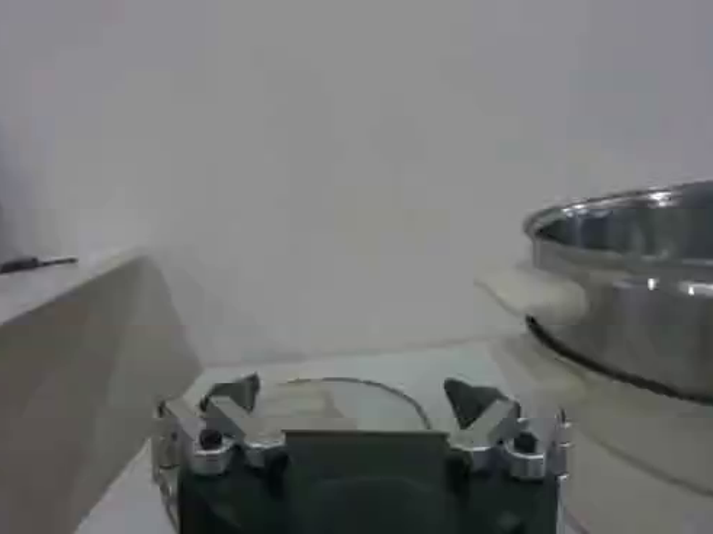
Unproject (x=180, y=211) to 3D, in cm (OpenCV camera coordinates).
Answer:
(-26.4, -8.4, 70.5)

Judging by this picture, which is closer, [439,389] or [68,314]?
[439,389]

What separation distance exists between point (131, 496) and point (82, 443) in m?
0.43

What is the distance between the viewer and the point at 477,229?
0.69m

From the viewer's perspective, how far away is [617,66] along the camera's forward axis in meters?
0.62

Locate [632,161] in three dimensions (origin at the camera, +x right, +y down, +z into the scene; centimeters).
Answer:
(36.4, -13.9, 65.0)

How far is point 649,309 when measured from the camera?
0.854ft

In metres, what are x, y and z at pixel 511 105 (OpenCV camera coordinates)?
(0.205, -0.215, 0.645)

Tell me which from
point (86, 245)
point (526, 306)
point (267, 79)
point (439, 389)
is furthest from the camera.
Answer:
point (86, 245)

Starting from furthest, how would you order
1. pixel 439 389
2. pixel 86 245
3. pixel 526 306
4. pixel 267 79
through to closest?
pixel 86 245
pixel 267 79
pixel 439 389
pixel 526 306

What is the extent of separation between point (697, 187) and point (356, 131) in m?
0.40

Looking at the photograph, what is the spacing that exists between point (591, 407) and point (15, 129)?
2.679 feet

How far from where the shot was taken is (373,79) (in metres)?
0.65

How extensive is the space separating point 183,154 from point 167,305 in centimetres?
23.7

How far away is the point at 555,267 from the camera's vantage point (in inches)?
12.67

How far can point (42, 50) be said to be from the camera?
65.9 centimetres

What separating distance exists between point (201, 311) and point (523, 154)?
0.53 metres

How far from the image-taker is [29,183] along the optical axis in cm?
70.7

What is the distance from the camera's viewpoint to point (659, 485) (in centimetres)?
28.8

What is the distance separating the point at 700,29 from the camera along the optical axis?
1.960 feet

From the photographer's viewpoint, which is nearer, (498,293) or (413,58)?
(498,293)

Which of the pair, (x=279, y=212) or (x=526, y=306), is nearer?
(x=526, y=306)

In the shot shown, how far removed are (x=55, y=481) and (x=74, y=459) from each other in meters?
0.07
